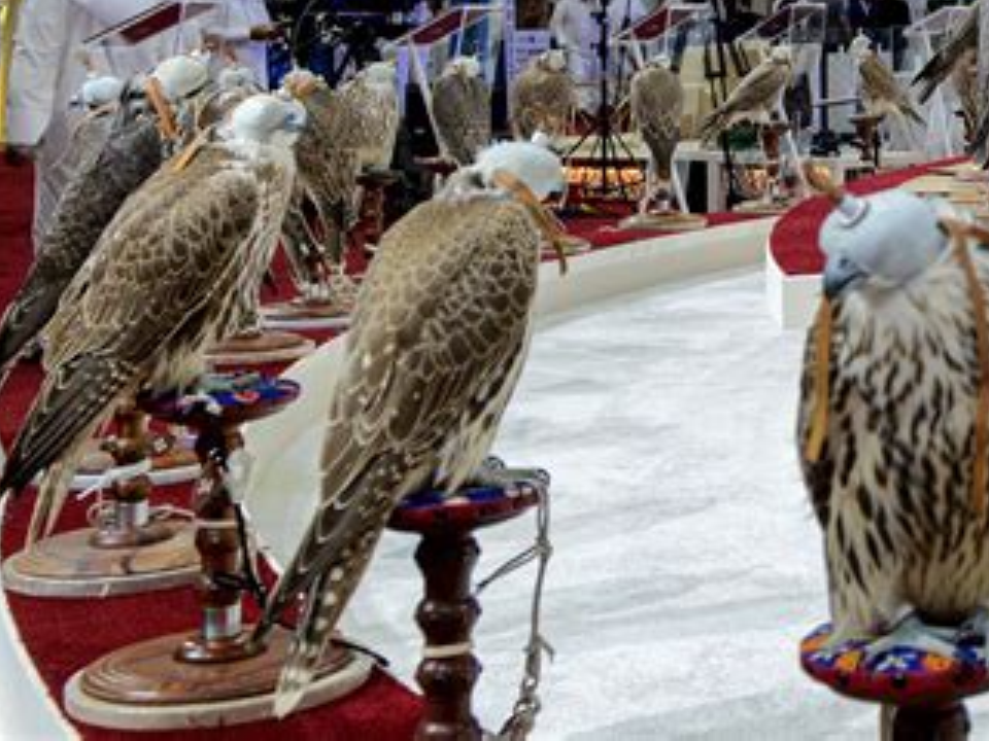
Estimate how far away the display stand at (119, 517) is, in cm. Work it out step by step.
Edges: (2, 562), (199, 560)
True span ≈ 24.1 cm
Span in pixels = sqrt((199 - 2)^2 + (562 - 560)^2) = 197 px
Focal length ≈ 1790 px
Depth = focal length * true span / span in pixels = 1790 * 24.1 / 197 = 219.0 cm
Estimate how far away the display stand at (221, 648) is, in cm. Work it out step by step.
Edges: (228, 381), (226, 726)
True span ≈ 33.5 cm
Span in pixels = sqrt((228 - 226)^2 + (726 - 381)^2) = 345 px
Depth = focal length * true span / span in pixels = 1790 * 33.5 / 345 = 173.8 cm
